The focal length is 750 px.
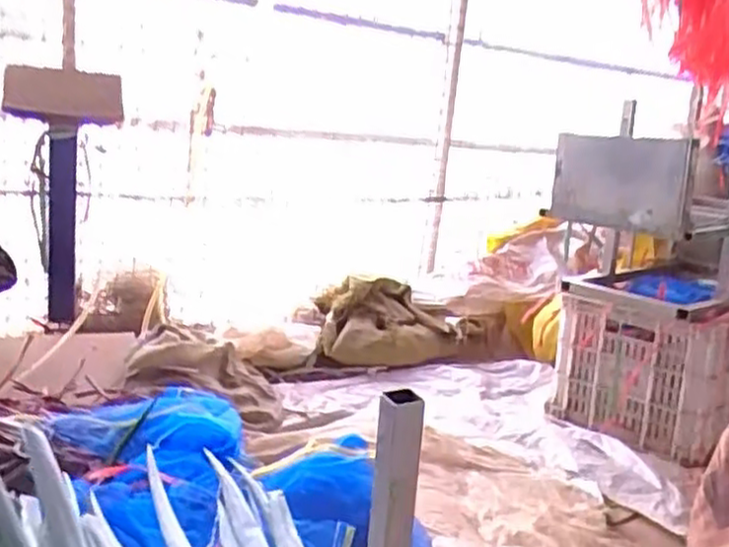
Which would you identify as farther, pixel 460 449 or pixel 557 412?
pixel 557 412

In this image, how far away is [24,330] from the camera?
1.572 m

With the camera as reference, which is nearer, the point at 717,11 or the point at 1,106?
the point at 1,106

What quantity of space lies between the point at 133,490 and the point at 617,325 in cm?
108.0

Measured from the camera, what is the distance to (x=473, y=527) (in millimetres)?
1236

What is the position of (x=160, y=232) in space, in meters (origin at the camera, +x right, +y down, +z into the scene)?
(-0.442, -0.088, 1.607)

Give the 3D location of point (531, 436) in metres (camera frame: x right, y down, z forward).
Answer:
(0.356, 0.349, 1.604)

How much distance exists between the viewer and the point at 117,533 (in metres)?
0.807

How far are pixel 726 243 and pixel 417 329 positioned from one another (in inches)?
28.44

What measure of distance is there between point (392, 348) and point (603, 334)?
1.630 feet

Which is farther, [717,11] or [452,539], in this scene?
[717,11]

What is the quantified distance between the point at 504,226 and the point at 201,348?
2.975 feet

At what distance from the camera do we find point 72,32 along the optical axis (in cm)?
147.9

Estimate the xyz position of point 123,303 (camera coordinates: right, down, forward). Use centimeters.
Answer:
(-55.3, 6.9, 170.7)

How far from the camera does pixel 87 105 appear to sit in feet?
4.817

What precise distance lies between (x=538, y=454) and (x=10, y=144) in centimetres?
124.6

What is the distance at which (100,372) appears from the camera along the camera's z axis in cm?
152.9

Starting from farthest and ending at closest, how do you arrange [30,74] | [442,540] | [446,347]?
[446,347] → [30,74] → [442,540]

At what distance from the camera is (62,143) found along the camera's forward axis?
4.901ft

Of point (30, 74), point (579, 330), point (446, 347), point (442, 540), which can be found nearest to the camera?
point (442, 540)

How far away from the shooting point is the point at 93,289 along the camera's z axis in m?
1.658

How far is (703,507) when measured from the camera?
108.7 centimetres

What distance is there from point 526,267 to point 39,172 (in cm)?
125.6
